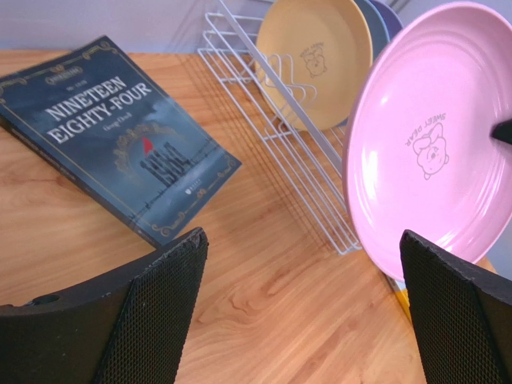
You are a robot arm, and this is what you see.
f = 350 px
What does the dark blue book measure across? [mm] A rough figure will do. Answer in JSON.
Answer: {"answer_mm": 210}
Depth-wise, which is further back, the pink plate at (438,136) or the cream-tan plate at (321,60)? Answer in JSON.
Answer: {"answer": "cream-tan plate"}
